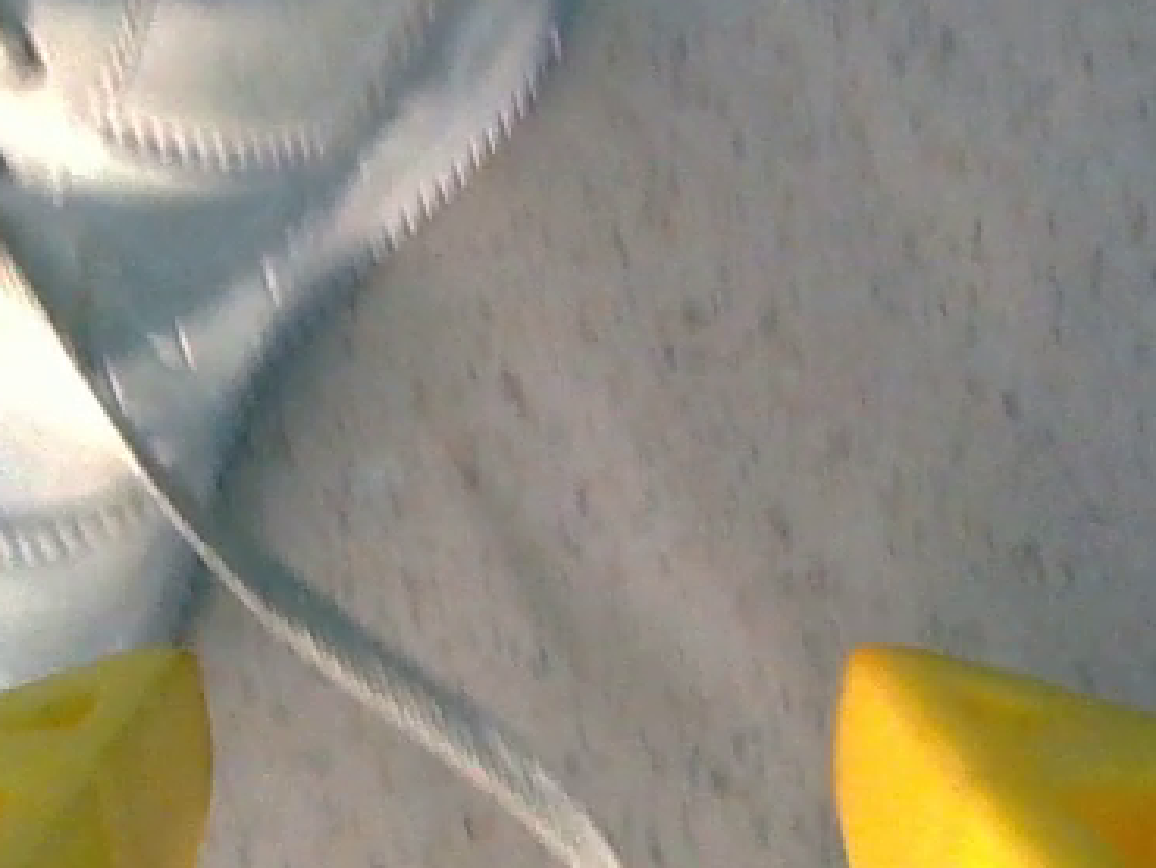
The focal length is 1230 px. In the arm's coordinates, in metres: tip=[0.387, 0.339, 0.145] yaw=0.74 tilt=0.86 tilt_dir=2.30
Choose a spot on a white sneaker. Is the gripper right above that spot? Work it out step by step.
White sneaker: pixel (217, 23)
Going straight down, the gripper lands at: (512, 746)
Error right in the image ≈ -0.037 m
Error up in the image ≈ 0.084 m
Image right, in the arm's axes = (cos(yaw), sin(yaw)) = (cos(0.74), sin(0.74)) = (0.738, 0.674)
Image up, in the arm's axes = (-sin(yaw), cos(yaw)) = (-0.674, 0.738)
Move = error right * image right + error up * image up = -0.037 * (0.738, 0.674) + 0.084 * (-0.674, 0.738) = (-0.084, 0.037) m
New position = tip + move = (0.387, 0.339) + (-0.084, 0.037) = (0.303, 0.376) m
Length of the move = sqrt((-0.084)^2 + 0.037^2) = 0.092 m
Lined up (within 0.02 m)? 0.092 >= 0.02, so no
